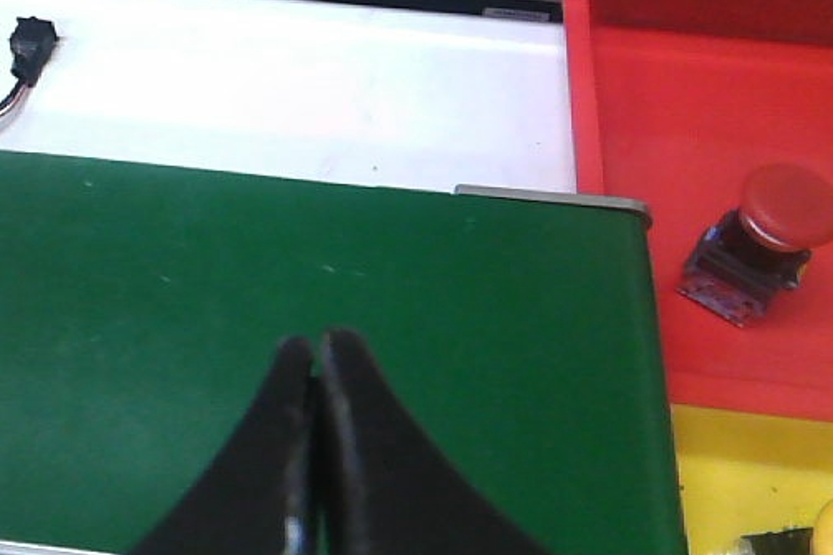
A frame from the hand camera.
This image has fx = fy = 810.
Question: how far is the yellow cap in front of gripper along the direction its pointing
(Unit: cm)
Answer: 10.6 centimeters in the pointing direction.

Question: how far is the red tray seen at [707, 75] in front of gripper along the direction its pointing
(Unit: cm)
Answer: 35.7 centimeters in the pointing direction.

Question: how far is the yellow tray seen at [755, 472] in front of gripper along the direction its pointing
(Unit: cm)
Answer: 17.9 centimeters in the pointing direction.

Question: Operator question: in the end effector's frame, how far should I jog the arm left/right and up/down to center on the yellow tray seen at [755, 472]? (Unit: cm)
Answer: Move the gripper 17.9 centimeters right and 16.3 centimeters down.

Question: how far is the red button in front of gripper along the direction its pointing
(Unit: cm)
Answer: 20.0 centimeters in the pointing direction.

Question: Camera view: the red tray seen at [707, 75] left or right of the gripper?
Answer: Hmm, right.

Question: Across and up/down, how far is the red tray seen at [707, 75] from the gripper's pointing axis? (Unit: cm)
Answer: The alignment correction needed for the red tray seen at [707, 75] in the gripper's frame is 21.8 centimeters right and 3.8 centimeters down.

